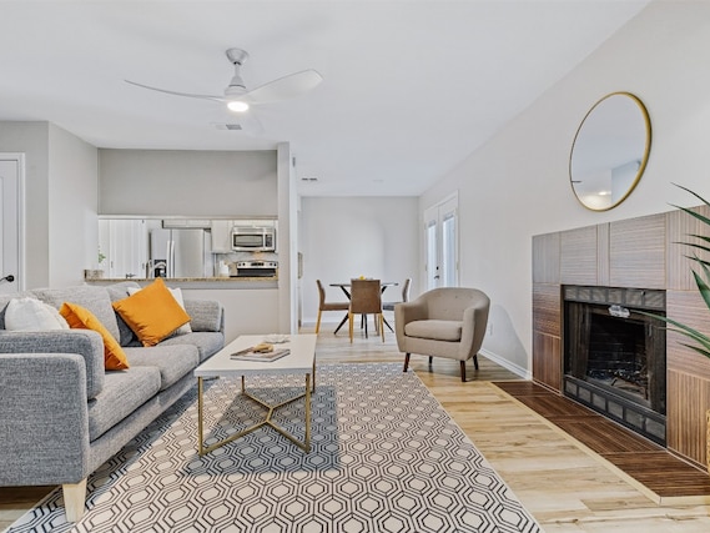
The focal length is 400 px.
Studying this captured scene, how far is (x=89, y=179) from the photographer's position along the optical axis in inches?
182

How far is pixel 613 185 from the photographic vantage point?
2527mm

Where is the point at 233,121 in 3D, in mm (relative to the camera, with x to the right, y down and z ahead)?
(-1201, -1432, 3896)

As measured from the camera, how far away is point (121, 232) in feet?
15.9

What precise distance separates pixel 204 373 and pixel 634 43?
3.06m

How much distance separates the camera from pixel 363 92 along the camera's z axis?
10.8 ft

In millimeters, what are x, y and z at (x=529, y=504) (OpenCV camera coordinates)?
(730, 998, 1679)

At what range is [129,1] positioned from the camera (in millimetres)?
2136

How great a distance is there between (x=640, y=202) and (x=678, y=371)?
0.94 meters

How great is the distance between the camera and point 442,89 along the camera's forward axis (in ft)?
10.6

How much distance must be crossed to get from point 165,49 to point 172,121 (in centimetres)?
142

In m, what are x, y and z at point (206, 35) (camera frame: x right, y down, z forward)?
(-0.93, -1.44, 2.45)

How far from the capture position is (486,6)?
2.21 m

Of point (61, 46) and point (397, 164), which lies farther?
point (397, 164)

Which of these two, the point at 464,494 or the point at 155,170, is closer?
the point at 464,494

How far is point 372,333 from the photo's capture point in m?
6.17

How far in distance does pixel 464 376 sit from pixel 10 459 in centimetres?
300

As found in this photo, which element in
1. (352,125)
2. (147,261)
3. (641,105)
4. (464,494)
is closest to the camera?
(464,494)

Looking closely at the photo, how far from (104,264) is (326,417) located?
3.83 metres

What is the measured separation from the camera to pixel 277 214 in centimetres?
490

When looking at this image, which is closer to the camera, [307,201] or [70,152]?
[70,152]

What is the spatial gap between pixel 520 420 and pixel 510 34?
2.43 meters

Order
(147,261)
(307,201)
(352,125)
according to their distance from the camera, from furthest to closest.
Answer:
(307,201) > (147,261) > (352,125)
